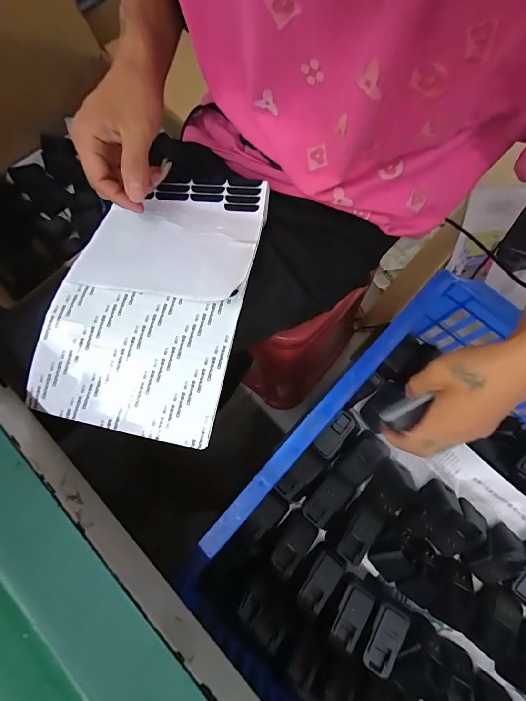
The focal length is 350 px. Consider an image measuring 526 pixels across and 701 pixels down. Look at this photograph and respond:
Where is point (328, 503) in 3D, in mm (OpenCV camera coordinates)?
(78, 180, 408)

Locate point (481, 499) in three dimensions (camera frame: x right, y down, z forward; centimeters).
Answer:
(27.3, 18.7, 43.3)

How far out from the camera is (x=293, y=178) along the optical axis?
0.355 m

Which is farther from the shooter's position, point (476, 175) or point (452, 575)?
point (452, 575)

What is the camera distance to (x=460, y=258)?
70.7 cm

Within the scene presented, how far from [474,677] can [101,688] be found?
40.5cm

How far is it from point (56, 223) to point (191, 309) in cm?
62.7

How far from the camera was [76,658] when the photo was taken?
0.230 meters

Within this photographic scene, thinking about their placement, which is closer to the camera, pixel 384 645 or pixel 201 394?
pixel 201 394

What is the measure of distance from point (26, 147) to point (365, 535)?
3.583 feet

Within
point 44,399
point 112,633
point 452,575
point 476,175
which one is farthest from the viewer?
point 452,575

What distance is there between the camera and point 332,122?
0.295 meters

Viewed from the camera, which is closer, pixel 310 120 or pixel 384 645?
pixel 310 120

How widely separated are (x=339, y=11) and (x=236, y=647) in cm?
55.8

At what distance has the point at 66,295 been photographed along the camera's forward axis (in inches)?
12.43

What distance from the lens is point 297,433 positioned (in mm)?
341

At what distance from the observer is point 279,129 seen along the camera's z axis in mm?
335

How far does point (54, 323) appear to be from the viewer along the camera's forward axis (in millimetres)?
310

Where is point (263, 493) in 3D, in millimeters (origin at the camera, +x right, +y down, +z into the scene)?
(0, 135, 327)

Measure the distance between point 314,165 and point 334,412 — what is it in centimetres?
24.2

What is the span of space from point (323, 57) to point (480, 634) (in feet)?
1.872

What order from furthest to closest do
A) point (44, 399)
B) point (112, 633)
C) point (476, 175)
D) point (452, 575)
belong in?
point (452, 575), point (476, 175), point (44, 399), point (112, 633)

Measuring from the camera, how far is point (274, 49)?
27.3 cm
